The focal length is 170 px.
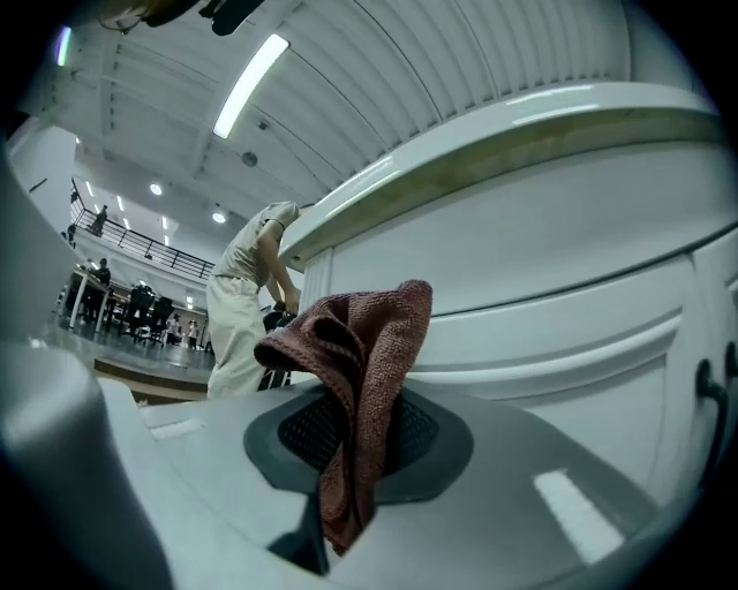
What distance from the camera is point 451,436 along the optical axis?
45mm

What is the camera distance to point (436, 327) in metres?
0.102

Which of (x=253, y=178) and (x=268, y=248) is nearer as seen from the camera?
(x=268, y=248)

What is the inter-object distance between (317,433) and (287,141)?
8.598 ft

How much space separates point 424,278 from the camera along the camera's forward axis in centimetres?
11.7

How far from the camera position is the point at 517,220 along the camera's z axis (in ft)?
0.286

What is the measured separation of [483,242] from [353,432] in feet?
0.451

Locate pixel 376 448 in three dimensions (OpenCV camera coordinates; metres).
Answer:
(0.004, 0.081, 0.071)

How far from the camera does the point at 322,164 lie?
1.977 metres

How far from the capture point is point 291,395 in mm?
69

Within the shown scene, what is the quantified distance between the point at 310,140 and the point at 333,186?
749mm

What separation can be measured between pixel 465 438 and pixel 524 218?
124 millimetres

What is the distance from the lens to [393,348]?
79 millimetres

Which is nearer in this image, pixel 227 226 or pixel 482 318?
pixel 482 318

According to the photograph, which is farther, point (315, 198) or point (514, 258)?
point (315, 198)

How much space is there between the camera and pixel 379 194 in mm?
132

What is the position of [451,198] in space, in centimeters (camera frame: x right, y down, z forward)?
(6.5, -7.2, 12.0)

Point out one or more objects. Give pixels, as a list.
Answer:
- cloth (358,370)
